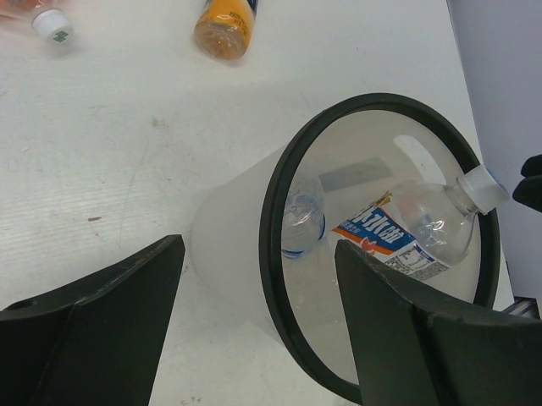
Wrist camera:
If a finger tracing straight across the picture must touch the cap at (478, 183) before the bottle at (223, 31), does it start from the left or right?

Right.

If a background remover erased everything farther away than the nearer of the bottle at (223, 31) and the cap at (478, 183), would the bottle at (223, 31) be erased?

Yes.

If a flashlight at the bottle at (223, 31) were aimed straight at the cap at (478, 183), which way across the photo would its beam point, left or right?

Right.

